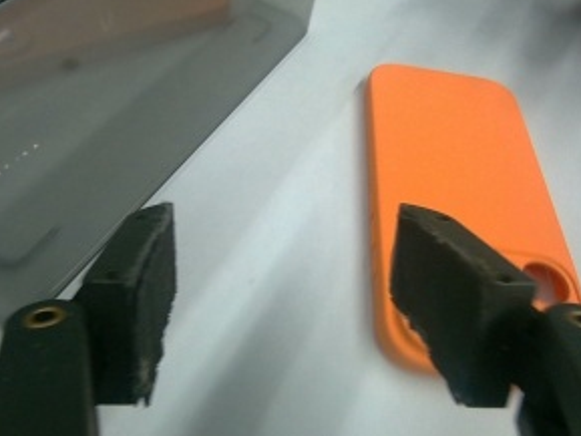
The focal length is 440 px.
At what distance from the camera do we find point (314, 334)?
0.155 metres

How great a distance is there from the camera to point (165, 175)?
178mm

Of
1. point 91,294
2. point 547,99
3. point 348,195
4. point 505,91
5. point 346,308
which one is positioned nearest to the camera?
point 91,294

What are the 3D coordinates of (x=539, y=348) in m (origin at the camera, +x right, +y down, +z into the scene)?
(0.038, 0.020, 0.070)

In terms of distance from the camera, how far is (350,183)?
0.194m

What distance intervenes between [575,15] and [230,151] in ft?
0.872

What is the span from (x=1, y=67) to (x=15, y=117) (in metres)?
0.037

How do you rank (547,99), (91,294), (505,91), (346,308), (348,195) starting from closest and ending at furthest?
(91,294)
(346,308)
(348,195)
(505,91)
(547,99)

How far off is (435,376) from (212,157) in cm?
12.1

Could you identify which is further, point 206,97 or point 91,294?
point 206,97

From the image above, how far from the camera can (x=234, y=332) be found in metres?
0.150

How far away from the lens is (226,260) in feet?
0.537

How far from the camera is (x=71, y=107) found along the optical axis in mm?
190

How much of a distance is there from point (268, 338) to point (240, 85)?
0.416ft

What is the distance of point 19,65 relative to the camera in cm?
19.9

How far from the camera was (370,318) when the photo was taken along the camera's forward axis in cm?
16.2

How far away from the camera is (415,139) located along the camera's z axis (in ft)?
0.653

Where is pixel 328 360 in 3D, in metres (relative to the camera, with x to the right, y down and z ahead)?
(0.012, 0.048, 0.151)

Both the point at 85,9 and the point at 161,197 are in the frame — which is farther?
the point at 85,9

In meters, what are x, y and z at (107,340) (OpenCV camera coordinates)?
(-0.030, 0.020, 0.069)

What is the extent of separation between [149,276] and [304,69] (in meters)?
0.182

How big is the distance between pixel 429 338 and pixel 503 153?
0.143 meters
